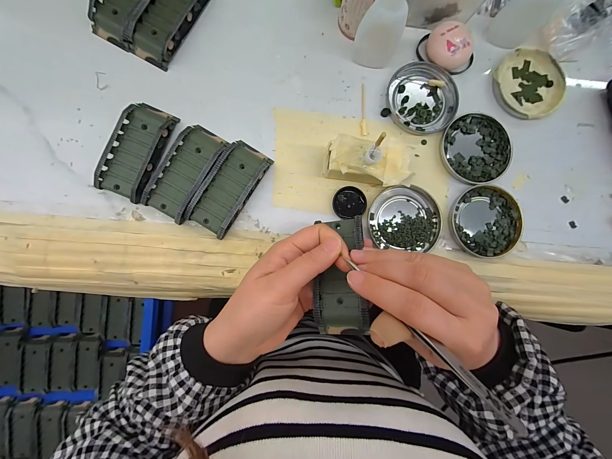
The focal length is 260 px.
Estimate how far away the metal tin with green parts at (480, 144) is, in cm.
29.0
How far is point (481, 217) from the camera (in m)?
0.280
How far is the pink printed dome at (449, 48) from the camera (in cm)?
28.6
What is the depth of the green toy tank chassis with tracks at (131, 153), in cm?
26.1
